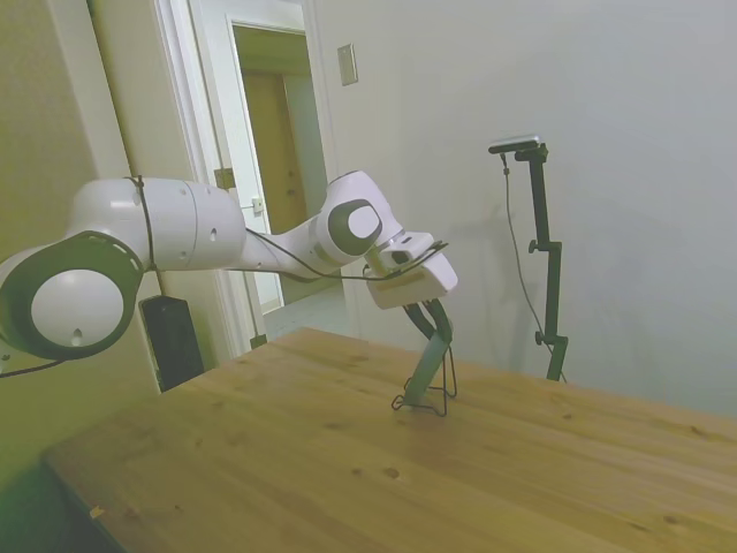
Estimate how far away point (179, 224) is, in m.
0.50
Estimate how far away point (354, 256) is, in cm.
70.5
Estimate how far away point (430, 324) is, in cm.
85.7
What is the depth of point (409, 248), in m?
0.73
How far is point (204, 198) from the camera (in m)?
0.53
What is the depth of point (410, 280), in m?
0.79
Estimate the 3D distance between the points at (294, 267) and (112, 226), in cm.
32.5
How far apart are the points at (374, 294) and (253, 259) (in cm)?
27.3
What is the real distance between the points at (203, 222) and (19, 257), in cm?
17.3
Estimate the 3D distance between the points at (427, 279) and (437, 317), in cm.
8.7
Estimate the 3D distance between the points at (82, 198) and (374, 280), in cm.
50.5
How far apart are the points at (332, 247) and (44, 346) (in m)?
0.39
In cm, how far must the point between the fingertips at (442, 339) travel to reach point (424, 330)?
3.8
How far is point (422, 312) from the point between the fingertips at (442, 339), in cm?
6.2
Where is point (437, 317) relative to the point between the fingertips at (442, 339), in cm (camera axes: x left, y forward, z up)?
1.7, -4.0, 4.5
